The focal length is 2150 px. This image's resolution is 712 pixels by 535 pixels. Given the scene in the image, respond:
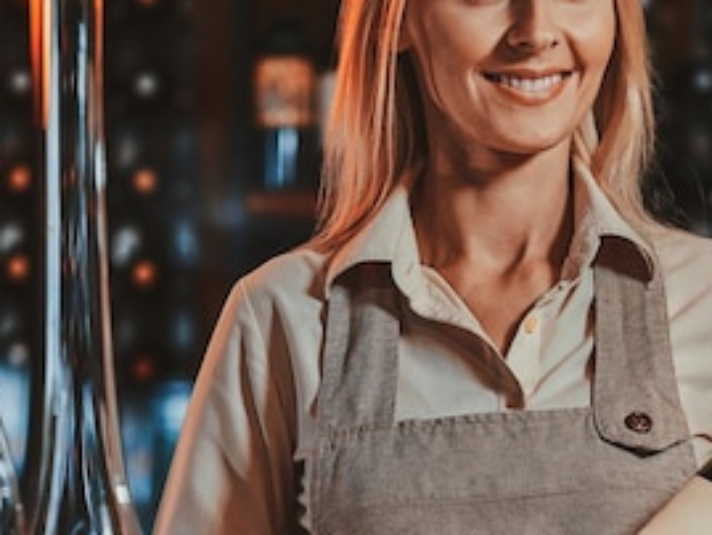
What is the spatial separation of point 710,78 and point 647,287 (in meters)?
1.77

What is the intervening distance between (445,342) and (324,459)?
122 mm

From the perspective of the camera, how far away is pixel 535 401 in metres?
1.51

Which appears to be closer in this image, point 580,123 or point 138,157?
point 580,123

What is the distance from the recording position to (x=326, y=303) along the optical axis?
156 cm

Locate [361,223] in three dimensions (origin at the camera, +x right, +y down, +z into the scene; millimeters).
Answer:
(4, -33, 1616)

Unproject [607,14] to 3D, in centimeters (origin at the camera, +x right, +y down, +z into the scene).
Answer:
(18, -18, 154)

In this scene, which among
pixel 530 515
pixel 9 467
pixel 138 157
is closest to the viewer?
pixel 9 467

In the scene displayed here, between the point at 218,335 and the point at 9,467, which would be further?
the point at 218,335

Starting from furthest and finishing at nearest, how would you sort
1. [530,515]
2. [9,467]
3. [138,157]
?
1. [138,157]
2. [530,515]
3. [9,467]

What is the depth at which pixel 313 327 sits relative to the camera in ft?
5.10

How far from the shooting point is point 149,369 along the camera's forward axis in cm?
325

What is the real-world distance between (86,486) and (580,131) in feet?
2.39

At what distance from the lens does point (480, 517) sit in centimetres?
145

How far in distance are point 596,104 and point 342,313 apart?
271 mm

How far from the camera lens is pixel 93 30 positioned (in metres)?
1.00

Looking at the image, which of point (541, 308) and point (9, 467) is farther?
point (541, 308)

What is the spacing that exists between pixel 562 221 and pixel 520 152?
0.24 ft

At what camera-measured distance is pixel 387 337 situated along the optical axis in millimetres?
1528

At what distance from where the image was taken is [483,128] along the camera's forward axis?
1.54 m

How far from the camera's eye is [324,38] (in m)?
3.36

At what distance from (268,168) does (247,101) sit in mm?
104

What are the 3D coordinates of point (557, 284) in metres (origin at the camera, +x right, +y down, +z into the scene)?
(0.15, 0.01, 1.55)
